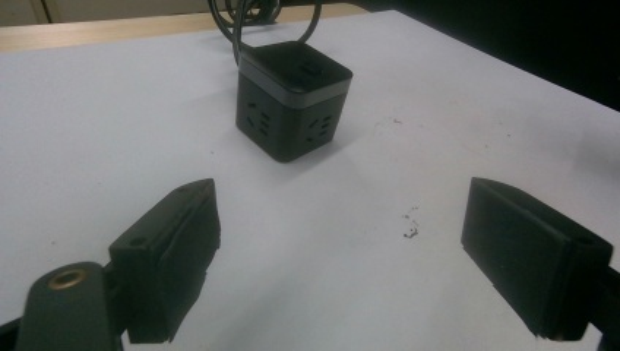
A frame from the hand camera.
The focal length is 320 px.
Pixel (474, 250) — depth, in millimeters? It's about 90mm away.
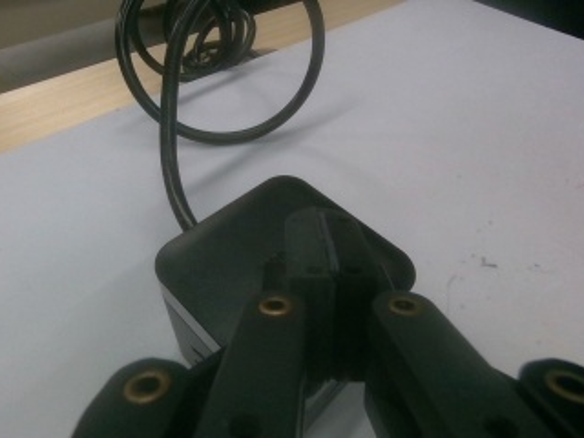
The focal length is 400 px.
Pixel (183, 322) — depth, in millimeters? It's about 111mm away.
